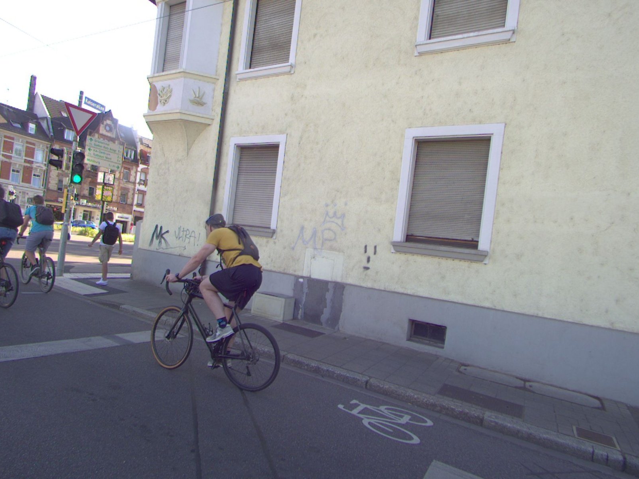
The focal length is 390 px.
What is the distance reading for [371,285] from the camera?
706 centimetres

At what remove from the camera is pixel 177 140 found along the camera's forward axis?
9537 mm

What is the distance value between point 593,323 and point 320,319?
4.15 metres

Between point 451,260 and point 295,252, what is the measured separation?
2958mm

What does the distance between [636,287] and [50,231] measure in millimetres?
10063

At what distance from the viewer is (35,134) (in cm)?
5138

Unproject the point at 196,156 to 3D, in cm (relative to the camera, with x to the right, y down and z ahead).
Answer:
(-294, -191, 934)

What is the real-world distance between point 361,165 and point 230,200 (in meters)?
3.20

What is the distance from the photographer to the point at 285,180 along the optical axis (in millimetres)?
8073

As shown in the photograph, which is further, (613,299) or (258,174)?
(258,174)

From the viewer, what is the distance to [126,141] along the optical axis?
65.0m

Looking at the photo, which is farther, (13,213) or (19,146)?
(19,146)

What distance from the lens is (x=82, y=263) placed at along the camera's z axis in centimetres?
1397

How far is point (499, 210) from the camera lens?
20.3ft

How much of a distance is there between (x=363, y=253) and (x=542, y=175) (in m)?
2.97

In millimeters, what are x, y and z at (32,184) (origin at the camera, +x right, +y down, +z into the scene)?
(-38702, -7142, 51380)

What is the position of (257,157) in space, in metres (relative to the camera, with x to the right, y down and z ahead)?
(-1.37, -1.73, 8.68)

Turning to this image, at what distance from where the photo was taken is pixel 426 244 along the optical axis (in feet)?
22.5

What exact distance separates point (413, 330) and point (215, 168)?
5.51 meters

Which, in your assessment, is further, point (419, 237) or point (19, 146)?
point (19, 146)

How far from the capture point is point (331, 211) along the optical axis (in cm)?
755

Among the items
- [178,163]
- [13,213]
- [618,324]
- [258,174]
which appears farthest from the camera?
[178,163]

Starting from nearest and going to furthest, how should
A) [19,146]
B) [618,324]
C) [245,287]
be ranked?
[245,287] < [618,324] < [19,146]
